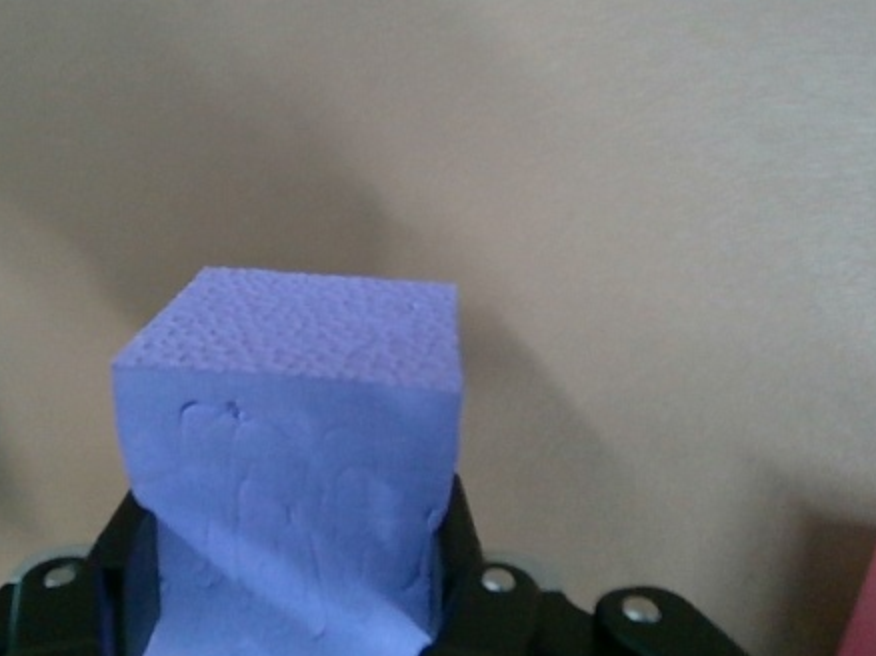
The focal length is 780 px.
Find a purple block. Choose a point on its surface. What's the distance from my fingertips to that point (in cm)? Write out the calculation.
Where the fingertips would meet: at (299, 535), depth ≈ 16.4 cm
Purple block: at (291, 403), depth ≈ 12.6 cm
Forward = object depth - fingertip depth = 12.6 - 16.4 = -3.8 cm
Right of the fingertips ≈ 0.1 cm
Down from the fingertips ≈ -3.6 cm
Total distance = sqrt(forward^2 + right^2 + down^2) = sqrt((-3.8)^2 + 0.1^2 + (-3.6)^2) = 5.2 cm
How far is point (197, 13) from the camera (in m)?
0.222
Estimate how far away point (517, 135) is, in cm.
20.6
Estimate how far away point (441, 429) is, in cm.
12.4
